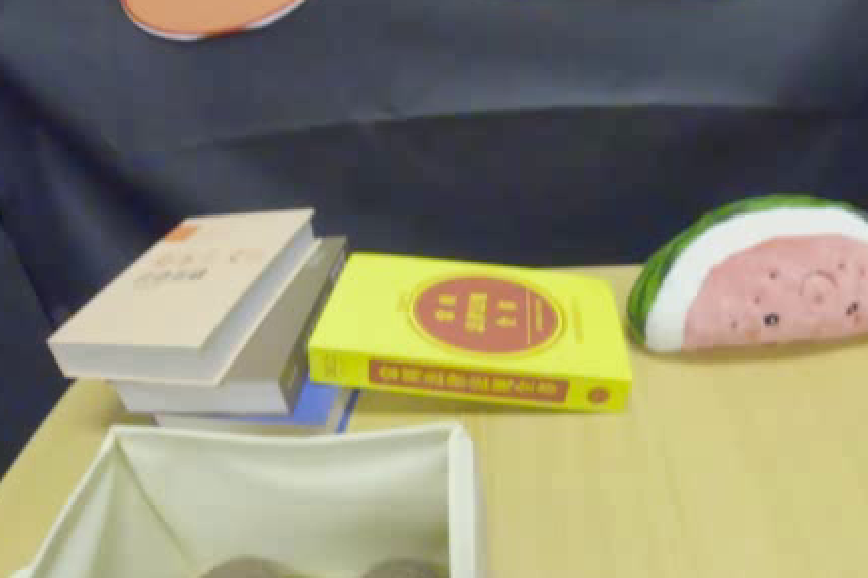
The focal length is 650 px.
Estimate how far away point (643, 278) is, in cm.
60.0
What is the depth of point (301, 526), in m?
0.32
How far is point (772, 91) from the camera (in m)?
0.70
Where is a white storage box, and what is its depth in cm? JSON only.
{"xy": [335, 502], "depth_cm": 30.4}
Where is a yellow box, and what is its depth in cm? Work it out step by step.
Position in the image: (450, 331)
Edge pixels: (321, 316), (626, 347)
Size in pixels = sqrt((626 - 321)^2 + (347 - 316)^2) = 307 px
True size ≈ 25.8 cm
Depth = focal length * true size / size in pixels = 650 * 25.8 / 307 = 54.6 cm
